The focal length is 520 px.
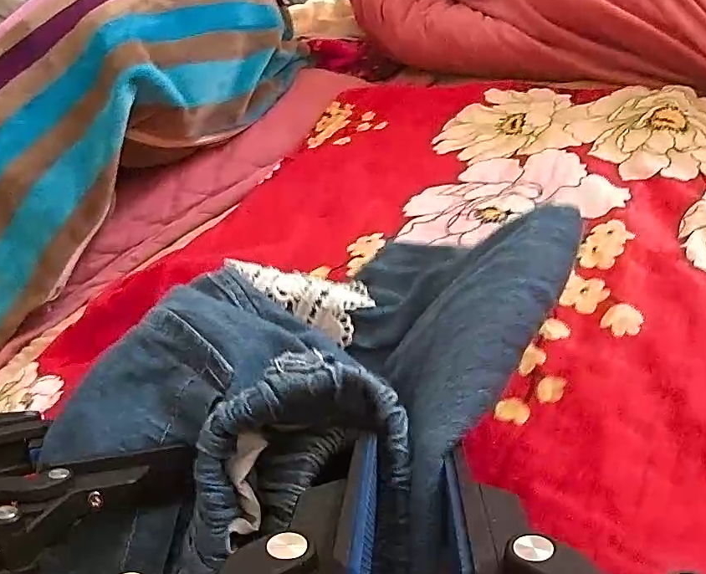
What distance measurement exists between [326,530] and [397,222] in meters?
0.313

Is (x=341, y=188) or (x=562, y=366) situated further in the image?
(x=341, y=188)

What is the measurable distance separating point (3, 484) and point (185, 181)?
1.715 ft

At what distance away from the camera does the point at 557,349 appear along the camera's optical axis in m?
0.235

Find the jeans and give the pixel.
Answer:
[263,374]

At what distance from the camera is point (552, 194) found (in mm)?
337

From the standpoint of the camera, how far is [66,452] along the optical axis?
15.0 cm

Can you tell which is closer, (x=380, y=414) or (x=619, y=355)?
(x=380, y=414)

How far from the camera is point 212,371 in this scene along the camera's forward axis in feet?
0.530

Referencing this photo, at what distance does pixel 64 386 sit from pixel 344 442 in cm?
34.8

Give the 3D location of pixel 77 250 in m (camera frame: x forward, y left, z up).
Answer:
(0.490, 0.293, 0.042)

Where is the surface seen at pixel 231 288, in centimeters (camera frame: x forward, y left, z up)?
(19.5, 4.7, 0.0)

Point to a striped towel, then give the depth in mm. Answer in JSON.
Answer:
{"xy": [79, 123], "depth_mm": 478}

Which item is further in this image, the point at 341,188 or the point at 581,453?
the point at 341,188

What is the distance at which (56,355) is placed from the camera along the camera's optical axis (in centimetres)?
42.2

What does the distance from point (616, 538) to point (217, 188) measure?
21.80 inches

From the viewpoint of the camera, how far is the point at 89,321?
1.407 feet

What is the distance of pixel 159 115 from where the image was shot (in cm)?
52.4

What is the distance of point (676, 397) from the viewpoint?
190 millimetres
